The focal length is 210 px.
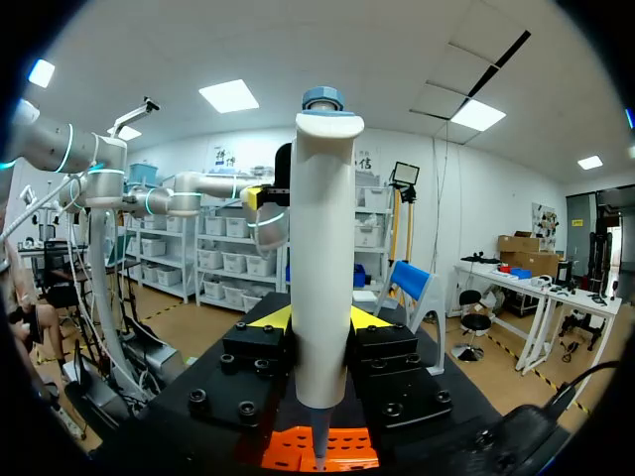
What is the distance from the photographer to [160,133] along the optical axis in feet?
8.37

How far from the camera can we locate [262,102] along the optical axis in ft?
7.14

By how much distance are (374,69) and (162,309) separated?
140.78 inches

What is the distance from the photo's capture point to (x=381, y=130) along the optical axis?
8.908 ft

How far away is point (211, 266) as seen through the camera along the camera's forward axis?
2.31m

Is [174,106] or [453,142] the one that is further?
[453,142]

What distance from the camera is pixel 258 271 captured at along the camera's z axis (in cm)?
228.5

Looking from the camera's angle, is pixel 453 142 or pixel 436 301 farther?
pixel 453 142

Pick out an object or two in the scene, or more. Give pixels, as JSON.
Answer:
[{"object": "pipette", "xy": [322, 249]}]

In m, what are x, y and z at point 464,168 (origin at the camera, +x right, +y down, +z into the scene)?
(2.246, -1.001, 2.624)

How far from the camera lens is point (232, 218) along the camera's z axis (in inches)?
92.14

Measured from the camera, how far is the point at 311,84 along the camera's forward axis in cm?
183.8

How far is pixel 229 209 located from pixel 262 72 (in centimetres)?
186.9

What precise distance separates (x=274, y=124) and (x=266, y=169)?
100.0 cm

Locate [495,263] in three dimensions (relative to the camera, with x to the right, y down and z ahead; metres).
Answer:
(2.008, 0.365, 1.783)

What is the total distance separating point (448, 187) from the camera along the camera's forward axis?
2.64 metres

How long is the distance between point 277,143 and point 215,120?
1.04 m

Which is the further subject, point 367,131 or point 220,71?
point 367,131
